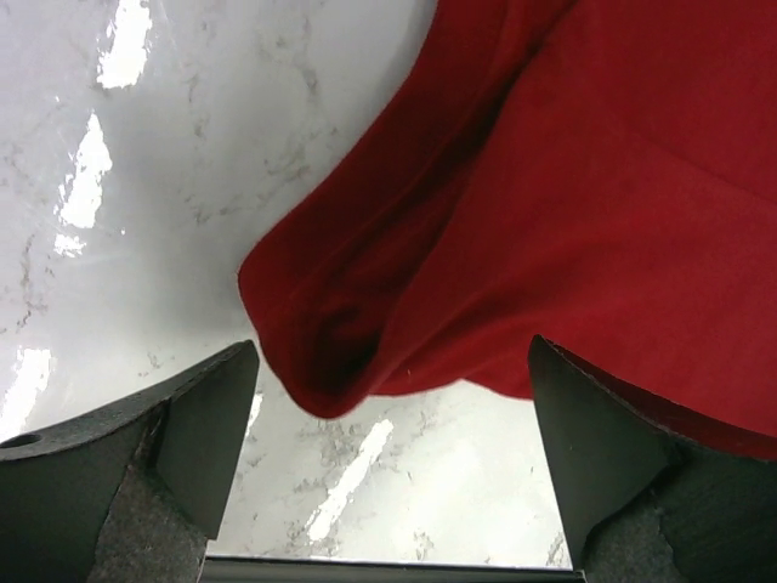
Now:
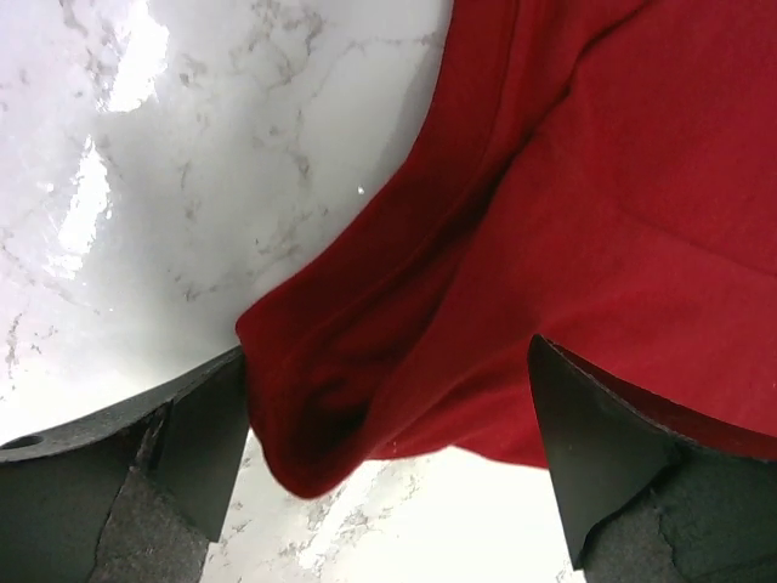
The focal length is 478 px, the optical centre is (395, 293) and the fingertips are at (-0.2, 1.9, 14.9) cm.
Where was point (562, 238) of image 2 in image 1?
[570, 156]
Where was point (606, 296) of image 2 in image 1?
[615, 222]
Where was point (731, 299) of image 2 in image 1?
[737, 231]
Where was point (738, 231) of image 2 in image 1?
[750, 159]
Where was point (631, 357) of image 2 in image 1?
[641, 290]
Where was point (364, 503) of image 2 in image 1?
[376, 440]
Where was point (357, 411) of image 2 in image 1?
[368, 342]
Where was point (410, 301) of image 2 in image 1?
[418, 224]
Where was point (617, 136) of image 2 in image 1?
[628, 48]
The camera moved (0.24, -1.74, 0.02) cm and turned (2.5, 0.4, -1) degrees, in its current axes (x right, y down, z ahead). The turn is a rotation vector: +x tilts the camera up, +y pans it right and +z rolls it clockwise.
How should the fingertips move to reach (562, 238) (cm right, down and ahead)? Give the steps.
In image 1: (570, 156)
Lens distortion: small
Without the rotation = (570, 156) rotated by (-2.5, -0.4, 1) degrees = (566, 182)
Shift in y = 182 - 238 = -56 px
Pixels from centre = 182 - 293 = -111 px
Depth = (focal length * move down - pixels from centre * move ahead) / shift = (478 * (-1.74) - (-111) * 0.02) / (-56) = (-831.72 - (-2.22)) / (-56) = -829.5 / (-56) = 14.8 cm
Right of the camera = (x - centre x) * depth / focal length = (562 - 395) * 14.8 / 478 = 5.2 cm
Down from the camera = (y - centre y) * depth / focal length = (238 - 293) * 14.8 / 478 = -1.7 cm
From the fingertips = (right, down, depth) - fingertips = (5.2, -1.7, 14.8) - (-0.2, 1.9, 14.9) = (5.4, -3.6, -0.1) cm
Would the fingertips close on that exact spot? no
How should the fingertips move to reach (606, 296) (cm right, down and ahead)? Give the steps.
In image 1: (615, 222)
Lens distortion: small
Without the rotation = (615, 222) rotated by (-2.5, -0.4, 1) degrees = (611, 247)
Shift in y = 247 - 296 = -49 px
Pixels from centre = 247 - 293 = -46 px
Depth = (focal length * move down - pixels from centre * move ahead) / shift = (478 * (-1.74) - (-46) * 0.02) / (-49) = (-831.72 - (-0.92)) / (-49) = -830.8 / (-49) = 17.0 cm
Right of the camera = (x - centre x) * depth / focal length = (606 - 395) * 17.0 / 478 = 7.5 cm
Down from the camera = (y - centre y) * depth / focal length = (296 - 293) * 17.0 / 478 = 0.1 cm
From the fingertips = (right, down, depth) - fingertips = (7.5, 0.1, 17.0) - (-0.2, 1.9, 14.9) = (7.7, -1.8, 2.1) cm
Would the fingertips close on that exact spot? no
